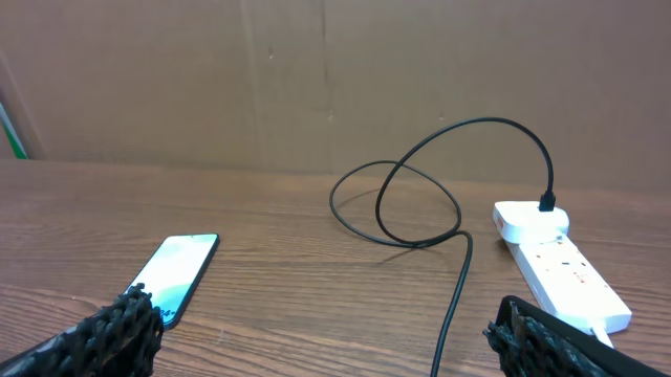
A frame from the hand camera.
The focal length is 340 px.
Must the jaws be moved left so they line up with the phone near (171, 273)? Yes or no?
Yes.

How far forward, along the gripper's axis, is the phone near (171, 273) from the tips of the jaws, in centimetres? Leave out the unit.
24.2

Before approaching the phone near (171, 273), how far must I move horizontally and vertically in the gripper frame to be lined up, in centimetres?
left: 18.8; down: 18.3

